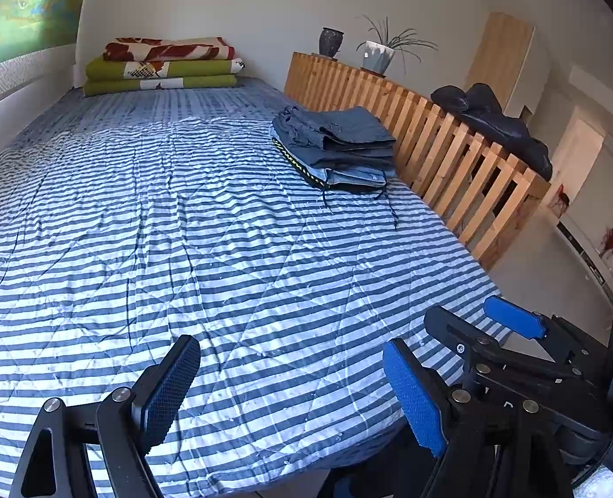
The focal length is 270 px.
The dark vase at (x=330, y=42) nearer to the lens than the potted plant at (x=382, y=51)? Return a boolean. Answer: False
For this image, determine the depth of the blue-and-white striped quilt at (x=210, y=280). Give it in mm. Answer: 365 millimeters
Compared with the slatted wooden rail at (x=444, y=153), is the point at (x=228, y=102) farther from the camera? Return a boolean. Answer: True
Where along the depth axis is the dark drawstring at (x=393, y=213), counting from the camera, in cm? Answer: 63.5 centimeters
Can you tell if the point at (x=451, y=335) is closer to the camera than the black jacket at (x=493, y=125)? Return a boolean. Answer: True
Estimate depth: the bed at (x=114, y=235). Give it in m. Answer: 0.373 meters
